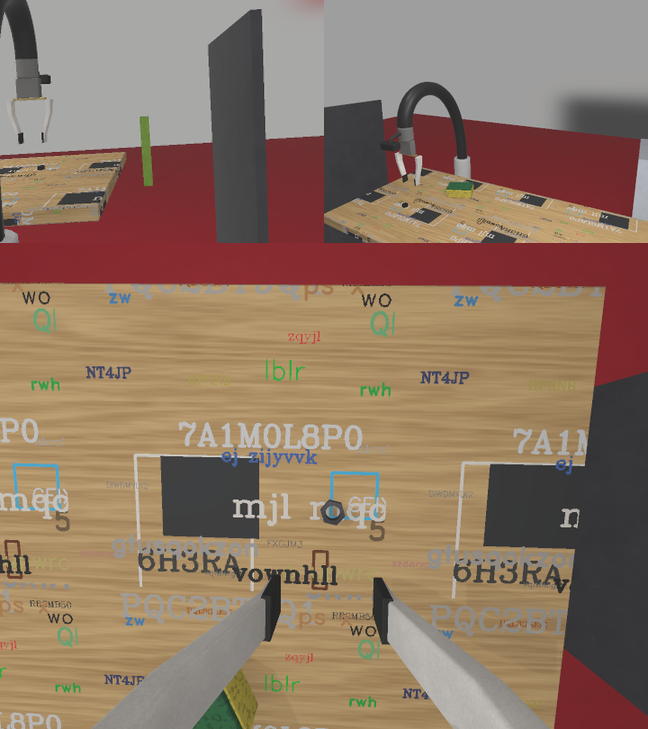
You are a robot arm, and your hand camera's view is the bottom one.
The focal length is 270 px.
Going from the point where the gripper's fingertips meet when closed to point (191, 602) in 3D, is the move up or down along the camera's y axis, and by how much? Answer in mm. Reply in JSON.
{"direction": "down", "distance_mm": 44}

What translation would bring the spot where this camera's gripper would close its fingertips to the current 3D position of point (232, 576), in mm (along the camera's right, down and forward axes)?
(-87, 19, 86)

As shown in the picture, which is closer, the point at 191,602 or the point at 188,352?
the point at 188,352

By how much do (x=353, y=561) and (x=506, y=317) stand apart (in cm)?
24.4

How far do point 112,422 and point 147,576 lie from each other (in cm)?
14.5

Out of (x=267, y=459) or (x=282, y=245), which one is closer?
(x=267, y=459)

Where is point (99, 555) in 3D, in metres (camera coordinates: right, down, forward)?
(-0.211, 0.065, 0.250)

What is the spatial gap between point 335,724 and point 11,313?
1.566 feet

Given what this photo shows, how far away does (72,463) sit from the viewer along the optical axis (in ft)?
0.80

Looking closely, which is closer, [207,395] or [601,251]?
[207,395]

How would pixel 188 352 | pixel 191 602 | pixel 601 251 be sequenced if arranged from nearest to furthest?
pixel 188 352, pixel 191 602, pixel 601 251

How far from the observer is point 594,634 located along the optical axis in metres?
0.51

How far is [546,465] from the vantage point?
231 millimetres

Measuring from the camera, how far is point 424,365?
0.741 feet

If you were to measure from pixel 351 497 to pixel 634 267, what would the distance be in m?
1.39

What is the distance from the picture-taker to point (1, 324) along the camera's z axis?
0.23 m

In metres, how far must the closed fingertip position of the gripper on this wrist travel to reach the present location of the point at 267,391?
0.17

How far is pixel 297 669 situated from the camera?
25.6cm

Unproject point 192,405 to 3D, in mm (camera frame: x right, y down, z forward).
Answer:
(-116, -71, 235)

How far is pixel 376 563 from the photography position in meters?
0.24

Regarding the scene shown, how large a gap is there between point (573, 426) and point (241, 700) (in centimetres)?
37.6

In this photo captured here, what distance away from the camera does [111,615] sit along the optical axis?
0.26m

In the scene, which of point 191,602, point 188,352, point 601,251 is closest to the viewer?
point 188,352

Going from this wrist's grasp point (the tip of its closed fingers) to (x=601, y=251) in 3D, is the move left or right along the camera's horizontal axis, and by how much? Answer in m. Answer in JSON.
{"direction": "right", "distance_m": 0.911}

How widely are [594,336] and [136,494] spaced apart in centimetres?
41.6

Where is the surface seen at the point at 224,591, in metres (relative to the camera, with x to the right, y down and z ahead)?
(-0.093, 0.099, 0.250)

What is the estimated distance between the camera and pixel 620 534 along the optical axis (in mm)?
469
